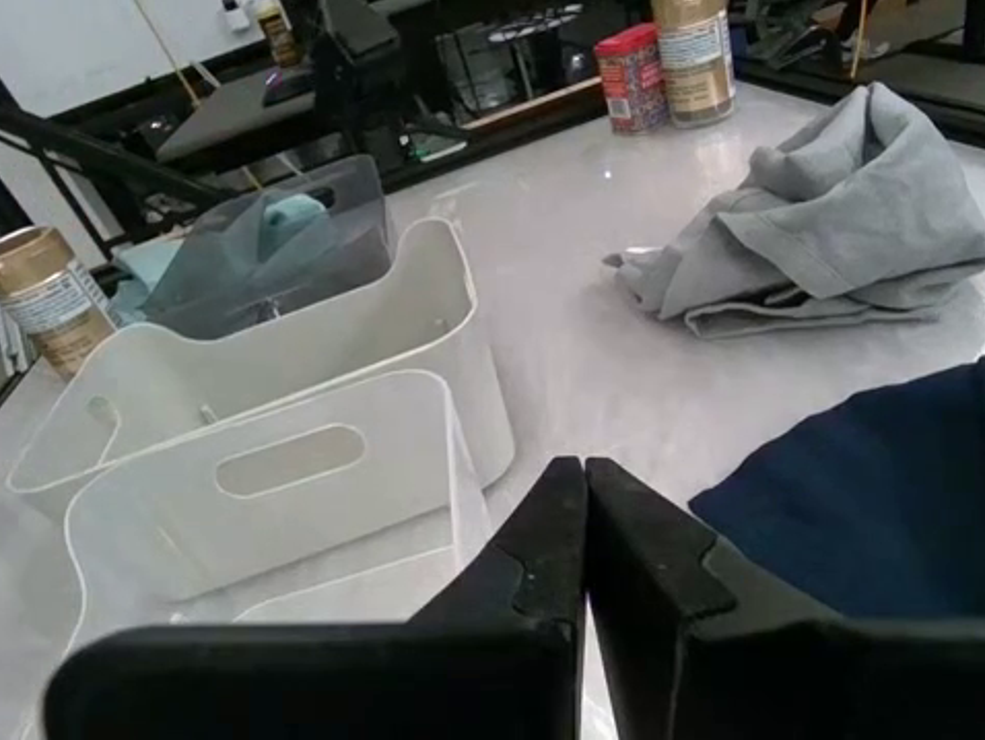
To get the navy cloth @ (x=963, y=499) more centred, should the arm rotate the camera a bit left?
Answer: no
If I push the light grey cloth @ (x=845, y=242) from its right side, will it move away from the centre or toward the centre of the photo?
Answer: toward the centre
